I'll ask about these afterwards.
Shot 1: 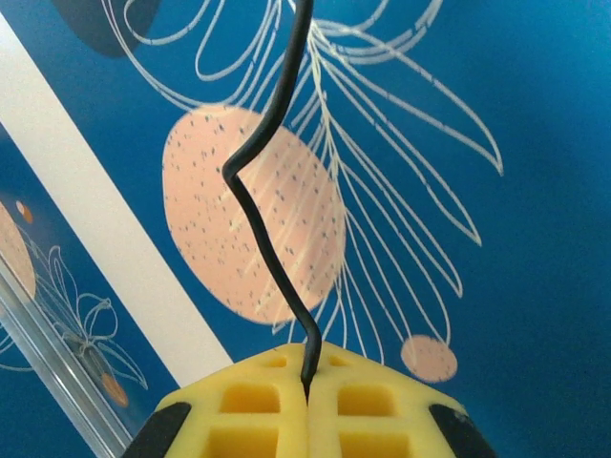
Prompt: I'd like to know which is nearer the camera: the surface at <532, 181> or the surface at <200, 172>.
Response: That's the surface at <532, 181>.

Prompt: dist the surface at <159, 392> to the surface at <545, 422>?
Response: Estimated: 418 millimetres.

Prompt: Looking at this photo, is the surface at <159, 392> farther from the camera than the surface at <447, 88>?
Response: Yes.

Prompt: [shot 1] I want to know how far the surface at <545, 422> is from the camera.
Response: That's 213 millimetres.

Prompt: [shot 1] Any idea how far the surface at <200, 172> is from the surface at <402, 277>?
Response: Just about 163 millimetres.

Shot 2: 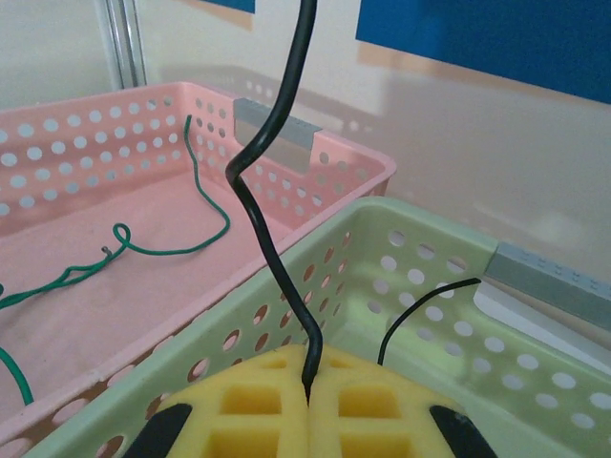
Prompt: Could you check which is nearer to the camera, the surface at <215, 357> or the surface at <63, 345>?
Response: The surface at <215, 357>, it seems.

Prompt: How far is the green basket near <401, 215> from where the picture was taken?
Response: That's 172 millimetres.

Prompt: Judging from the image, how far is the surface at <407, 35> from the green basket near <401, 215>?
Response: I get 160 millimetres.

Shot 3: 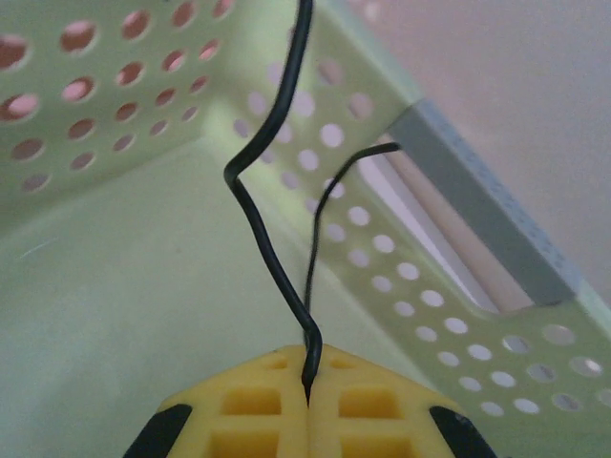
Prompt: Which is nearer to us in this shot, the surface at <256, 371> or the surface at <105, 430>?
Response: The surface at <256, 371> is closer.

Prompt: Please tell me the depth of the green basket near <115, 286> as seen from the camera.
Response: 126 millimetres or so.

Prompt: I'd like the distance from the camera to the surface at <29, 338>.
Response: Roughly 109 millimetres.

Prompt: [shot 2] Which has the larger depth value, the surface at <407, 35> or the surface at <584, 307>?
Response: The surface at <407, 35> is deeper.

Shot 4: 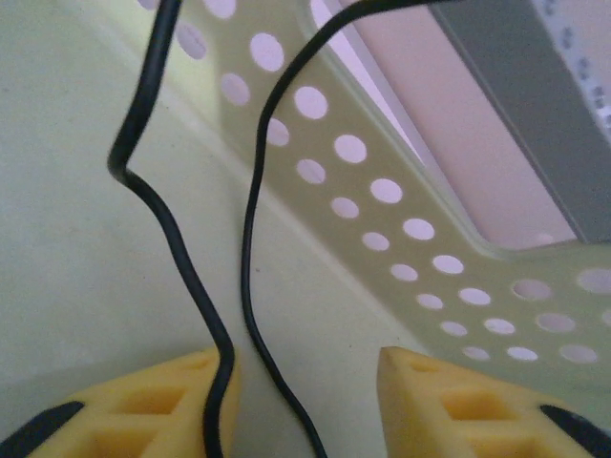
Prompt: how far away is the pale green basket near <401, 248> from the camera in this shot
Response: I'd estimate 114 millimetres.

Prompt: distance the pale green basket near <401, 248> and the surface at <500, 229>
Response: I get 128 millimetres.

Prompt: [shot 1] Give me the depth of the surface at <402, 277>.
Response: 224 millimetres from the camera.

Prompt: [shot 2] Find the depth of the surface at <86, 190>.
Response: Its depth is about 279 millimetres.

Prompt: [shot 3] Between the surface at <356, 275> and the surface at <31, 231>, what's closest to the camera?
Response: It looks like the surface at <31, 231> is nearer.

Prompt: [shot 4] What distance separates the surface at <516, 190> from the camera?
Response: Its depth is about 194 millimetres.

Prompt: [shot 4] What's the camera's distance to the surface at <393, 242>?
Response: About 113 millimetres from the camera.

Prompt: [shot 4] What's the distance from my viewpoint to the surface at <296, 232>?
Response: That's 117 millimetres.

